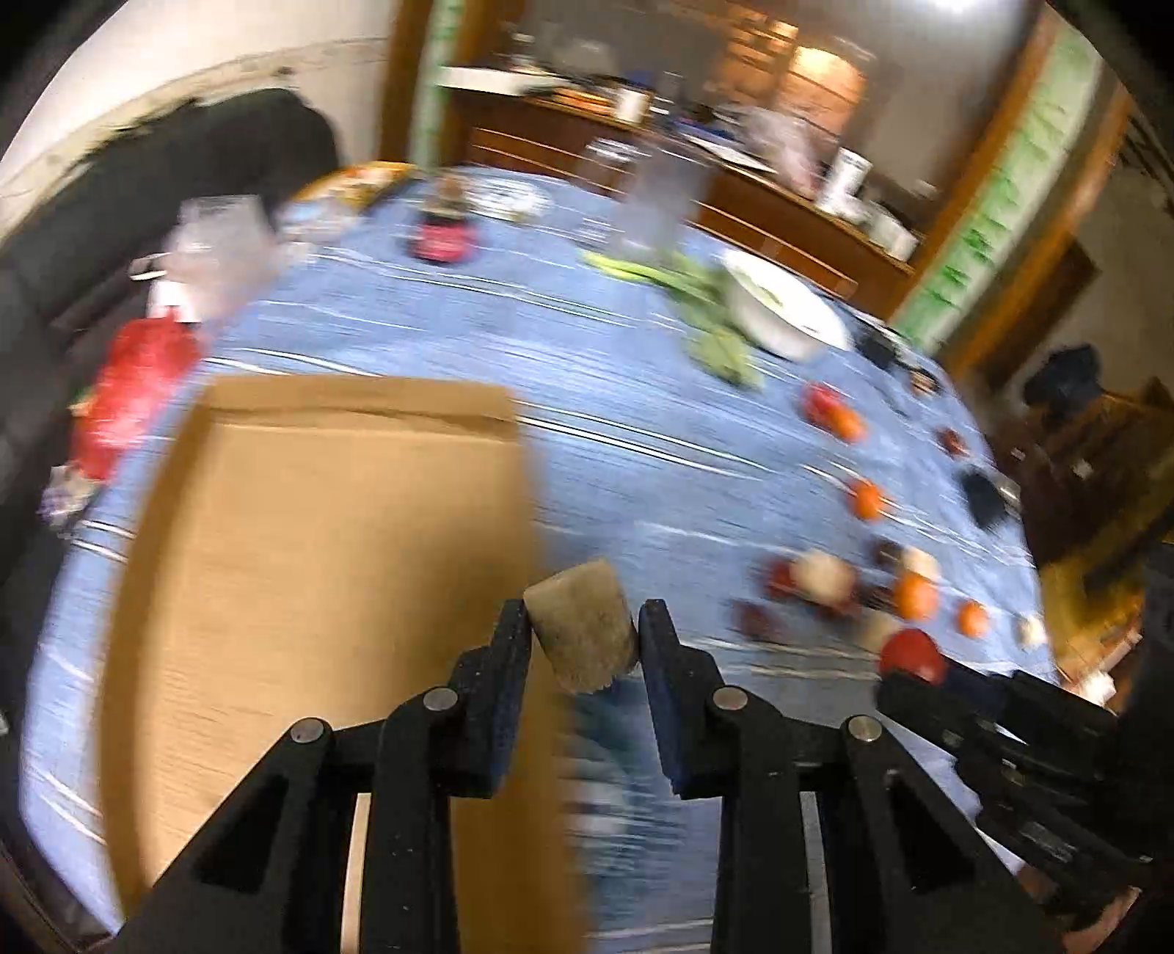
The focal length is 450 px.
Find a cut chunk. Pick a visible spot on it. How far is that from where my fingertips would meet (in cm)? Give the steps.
Where the fingertips would meet: pixel (584, 612), depth ≈ 13.1 cm
Cut chunk: pixel (580, 635), depth ≈ 11.0 cm
Ahead = object depth - fingertip depth = 11.0 - 13.1 = -2.1 cm
Right of the fingertips ≈ -0.1 cm
Down from the fingertips ≈ 0.1 cm
Total distance = √(ahead² + right² + down²) = √((-2.1)² + (-0.1)² + 0.1²) = 2.1 cm
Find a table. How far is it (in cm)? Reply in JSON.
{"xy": [588, 456], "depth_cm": 28.0}
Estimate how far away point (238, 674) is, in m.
0.148
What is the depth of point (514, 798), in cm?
16.0
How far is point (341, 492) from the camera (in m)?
0.218
